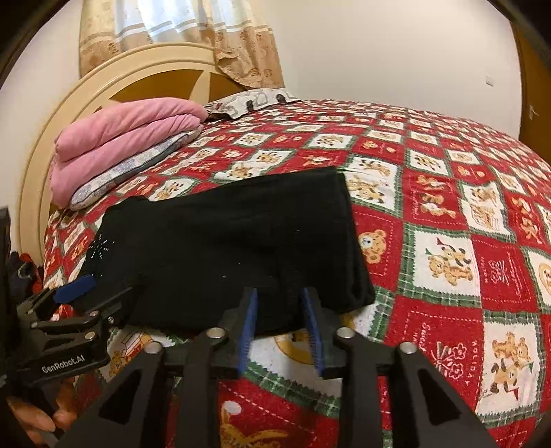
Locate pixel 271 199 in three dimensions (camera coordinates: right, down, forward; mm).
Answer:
(-5, -30, 163)

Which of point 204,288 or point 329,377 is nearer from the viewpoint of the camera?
point 329,377

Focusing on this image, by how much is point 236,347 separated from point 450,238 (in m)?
0.21

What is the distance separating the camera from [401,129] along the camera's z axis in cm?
45.3

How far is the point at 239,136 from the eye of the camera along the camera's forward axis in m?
0.50

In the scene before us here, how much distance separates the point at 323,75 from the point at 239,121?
1.42 meters

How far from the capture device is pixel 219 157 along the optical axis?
1.332 ft

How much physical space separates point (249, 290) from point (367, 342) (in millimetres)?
64

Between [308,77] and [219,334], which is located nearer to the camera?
[219,334]

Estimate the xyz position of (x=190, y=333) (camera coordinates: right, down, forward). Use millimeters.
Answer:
(-60, 66, 127)

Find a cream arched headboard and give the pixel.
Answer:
[114, 86]

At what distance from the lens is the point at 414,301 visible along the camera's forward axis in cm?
12.5

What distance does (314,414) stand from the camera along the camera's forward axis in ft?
0.27

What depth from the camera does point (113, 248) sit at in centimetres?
18.3

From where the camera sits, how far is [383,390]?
0.274 feet

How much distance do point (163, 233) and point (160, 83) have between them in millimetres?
1038

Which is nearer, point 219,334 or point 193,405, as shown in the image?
point 193,405

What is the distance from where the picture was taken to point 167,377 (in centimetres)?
5.8
